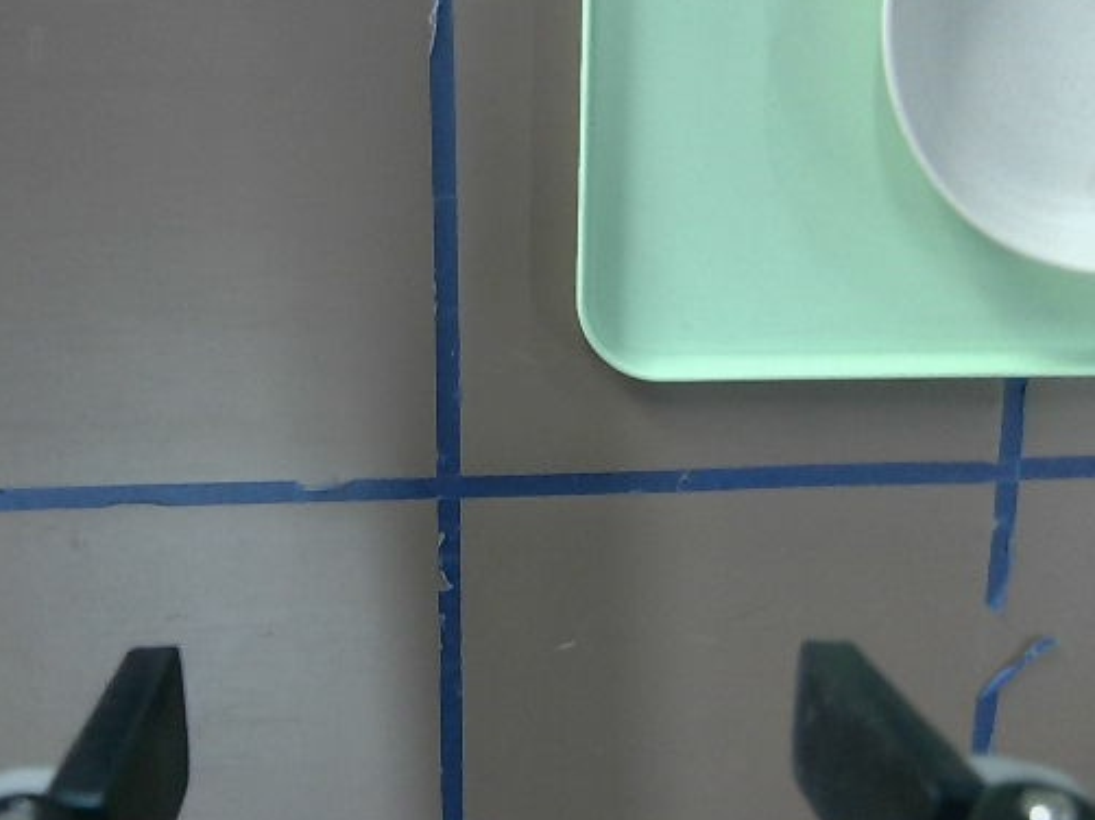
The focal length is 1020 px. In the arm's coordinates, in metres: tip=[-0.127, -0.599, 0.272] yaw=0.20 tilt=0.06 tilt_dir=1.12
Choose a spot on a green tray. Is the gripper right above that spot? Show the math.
Green tray: at (768, 234)
Spot straight below the gripper: (433, 413)
Gap right in the picture ≈ 0.138 m
Gap up in the picture ≈ 0.072 m
Picture right, in the arm's axes = (cos(yaw), sin(yaw)) = (cos(0.20), sin(0.20)) = (0.980, 0.199)
Picture up, in the arm's axes = (-sin(yaw), cos(yaw)) = (-0.199, 0.980)
Move = gap right × picture right + gap up × picture up = 0.138 × (0.980, 0.199) + 0.072 × (-0.199, 0.980) = (0.121, 0.098) m
New position = tip + move = (-0.127, -0.599) + (0.121, 0.098) = (-0.006, -0.501) m
Length of the move = √(0.121² + 0.098²) = 0.156 m
Lined up (within 0.02 m)? 0.156 ≥ 0.02, so no
